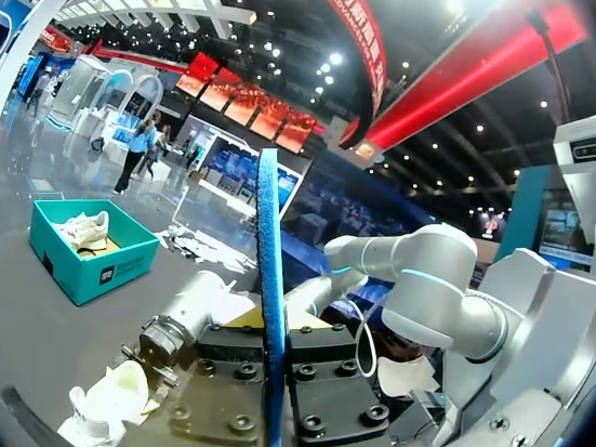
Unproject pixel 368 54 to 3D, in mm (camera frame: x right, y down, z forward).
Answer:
(1368, -3159, 3305)

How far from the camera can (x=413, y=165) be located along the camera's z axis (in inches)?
262.15

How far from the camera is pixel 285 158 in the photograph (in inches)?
257.18

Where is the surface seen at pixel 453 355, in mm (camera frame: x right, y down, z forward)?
(368, 307, 375)

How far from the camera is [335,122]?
6448mm

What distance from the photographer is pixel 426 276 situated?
283mm

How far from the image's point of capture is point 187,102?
5.682 meters

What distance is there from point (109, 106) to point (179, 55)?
10.409ft

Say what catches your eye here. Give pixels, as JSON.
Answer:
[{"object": "shoe", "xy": [111, 395]}, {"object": "insole", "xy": [268, 277]}]

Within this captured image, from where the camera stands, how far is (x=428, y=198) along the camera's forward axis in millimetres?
6832

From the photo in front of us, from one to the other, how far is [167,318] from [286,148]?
21.739 ft

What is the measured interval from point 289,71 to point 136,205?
5.169m

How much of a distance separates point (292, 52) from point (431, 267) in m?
6.085

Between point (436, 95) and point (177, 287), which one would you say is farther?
point (436, 95)

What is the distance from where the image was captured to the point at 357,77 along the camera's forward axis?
4.194m

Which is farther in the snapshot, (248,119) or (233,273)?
(248,119)

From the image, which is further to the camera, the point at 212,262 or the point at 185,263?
the point at 212,262

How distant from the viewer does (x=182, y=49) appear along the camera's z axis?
5.119 m
